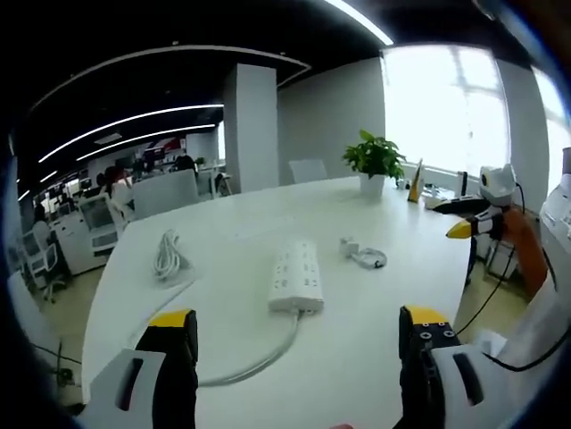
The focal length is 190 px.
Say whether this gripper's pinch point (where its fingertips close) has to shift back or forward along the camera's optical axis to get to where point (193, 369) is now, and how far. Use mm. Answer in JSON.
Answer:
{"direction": "back", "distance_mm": 71}

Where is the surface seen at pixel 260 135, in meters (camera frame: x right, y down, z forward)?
(-0.510, -1.319, 2.596)

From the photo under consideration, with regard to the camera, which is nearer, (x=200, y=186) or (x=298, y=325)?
(x=298, y=325)

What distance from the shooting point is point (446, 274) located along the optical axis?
1.058ft

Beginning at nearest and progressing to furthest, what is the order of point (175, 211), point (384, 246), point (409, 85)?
point (384, 246), point (175, 211), point (409, 85)

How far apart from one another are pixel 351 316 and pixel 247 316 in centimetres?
17.1

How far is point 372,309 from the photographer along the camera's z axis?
0.913 feet

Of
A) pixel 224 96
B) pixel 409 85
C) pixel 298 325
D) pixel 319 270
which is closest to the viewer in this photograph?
pixel 298 325

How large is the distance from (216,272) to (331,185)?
107.0 cm

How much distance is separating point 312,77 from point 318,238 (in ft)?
10.908

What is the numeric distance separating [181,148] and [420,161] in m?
5.545

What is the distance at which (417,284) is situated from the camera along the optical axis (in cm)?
31.5

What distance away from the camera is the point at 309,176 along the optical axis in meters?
1.616

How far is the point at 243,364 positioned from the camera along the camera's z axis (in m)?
0.194

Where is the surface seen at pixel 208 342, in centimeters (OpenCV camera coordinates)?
(-12.9, 17.9, 22.1)

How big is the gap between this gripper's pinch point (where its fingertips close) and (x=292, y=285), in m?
0.193

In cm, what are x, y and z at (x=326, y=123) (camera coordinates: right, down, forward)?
(52.2, -161.6, 274.4)

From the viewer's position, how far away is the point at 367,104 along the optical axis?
2.094 meters

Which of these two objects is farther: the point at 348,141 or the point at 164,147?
the point at 164,147

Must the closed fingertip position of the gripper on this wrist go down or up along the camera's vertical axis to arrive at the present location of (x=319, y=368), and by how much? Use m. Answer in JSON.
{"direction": "down", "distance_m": 0.135}

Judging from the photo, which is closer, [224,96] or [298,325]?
[298,325]

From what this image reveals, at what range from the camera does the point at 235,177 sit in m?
2.751

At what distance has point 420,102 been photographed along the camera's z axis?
5.121 feet

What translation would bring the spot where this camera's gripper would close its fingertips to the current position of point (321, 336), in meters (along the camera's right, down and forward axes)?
(0.043, 0.115, 0.115)

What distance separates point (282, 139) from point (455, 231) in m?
3.884

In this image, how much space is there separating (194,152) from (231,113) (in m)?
2.935

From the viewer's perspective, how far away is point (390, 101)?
1.858 metres
